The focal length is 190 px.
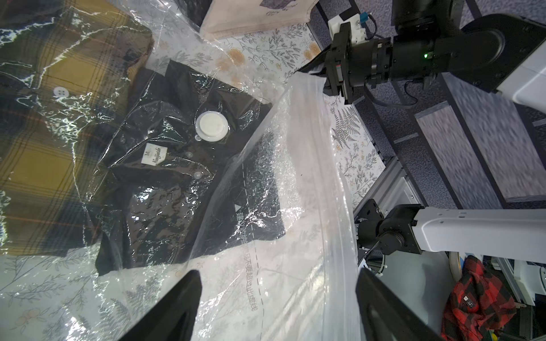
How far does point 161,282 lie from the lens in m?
0.27

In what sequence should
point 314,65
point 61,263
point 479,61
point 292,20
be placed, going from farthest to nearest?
1. point 292,20
2. point 314,65
3. point 61,263
4. point 479,61

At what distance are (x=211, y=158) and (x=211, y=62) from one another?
0.624 ft

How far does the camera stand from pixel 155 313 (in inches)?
2.62

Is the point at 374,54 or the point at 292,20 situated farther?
the point at 292,20

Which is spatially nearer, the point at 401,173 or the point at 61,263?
the point at 61,263

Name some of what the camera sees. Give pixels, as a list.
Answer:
- crinkled vacuum bag [295,176]

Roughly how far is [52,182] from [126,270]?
13.1 cm

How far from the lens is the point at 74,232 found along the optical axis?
0.23m

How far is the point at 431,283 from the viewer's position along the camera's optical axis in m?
0.58

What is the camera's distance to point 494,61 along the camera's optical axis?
0.652ft

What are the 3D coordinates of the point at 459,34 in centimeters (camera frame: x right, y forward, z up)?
(20.4, 21.1, 13.9)

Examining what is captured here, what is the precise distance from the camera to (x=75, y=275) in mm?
232

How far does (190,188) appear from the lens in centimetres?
30.5

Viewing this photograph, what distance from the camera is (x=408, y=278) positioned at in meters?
0.53

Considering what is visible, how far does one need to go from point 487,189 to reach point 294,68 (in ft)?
1.94

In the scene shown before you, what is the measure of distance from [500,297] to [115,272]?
952mm

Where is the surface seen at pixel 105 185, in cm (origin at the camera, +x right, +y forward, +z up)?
(-22.3, 25.2, -2.0)
